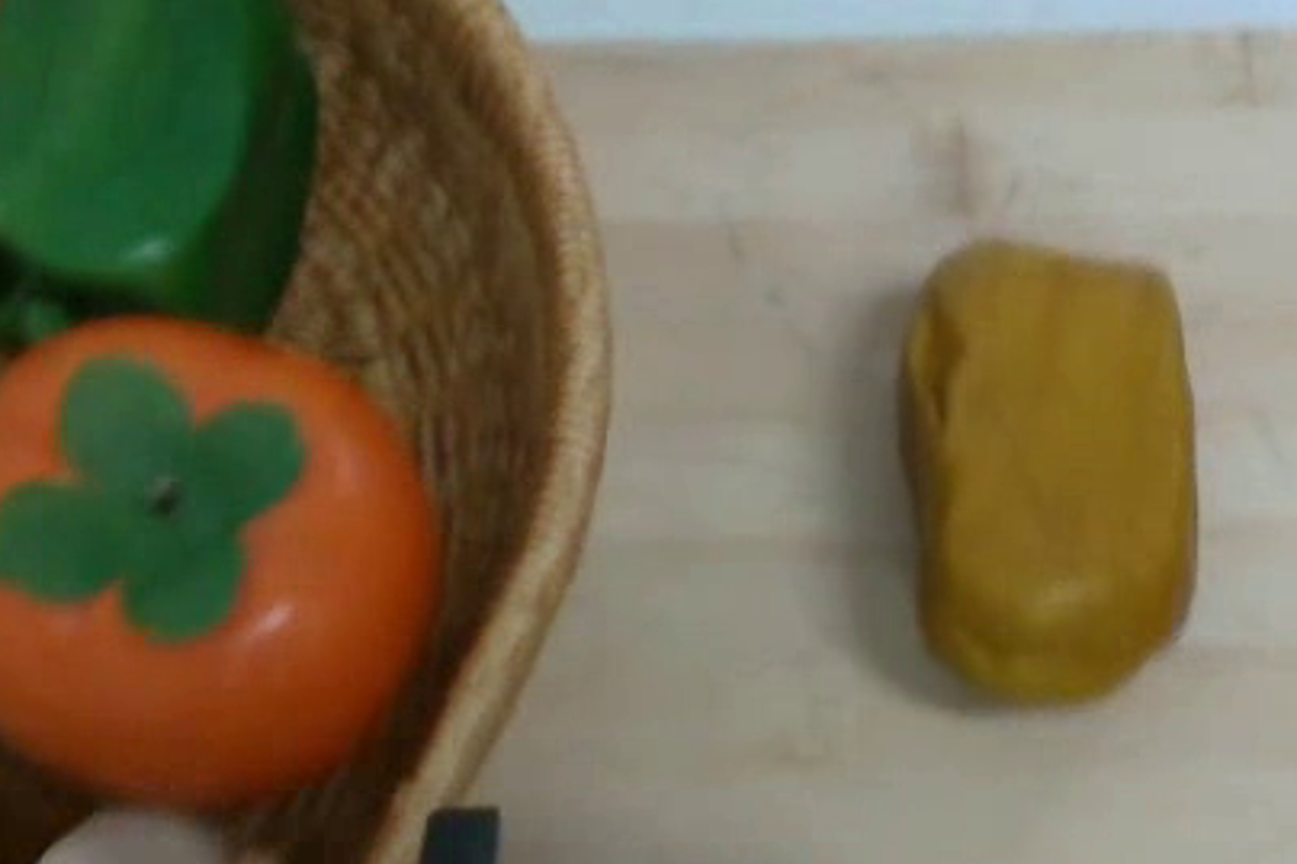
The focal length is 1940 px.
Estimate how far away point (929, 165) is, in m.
0.425
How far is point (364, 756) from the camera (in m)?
0.368
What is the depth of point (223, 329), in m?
0.378
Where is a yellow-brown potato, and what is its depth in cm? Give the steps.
Pixel: (1044, 387)
Edges: (1039, 249), (1057, 699)
Size in the image = √((1057 - 1039)² + (699 - 249)²) = 450 px
True size ≈ 8.6 cm
Distance from the camera = focal length · true size / size in the image = 1940 · 8.6 / 450 = 37.1 cm
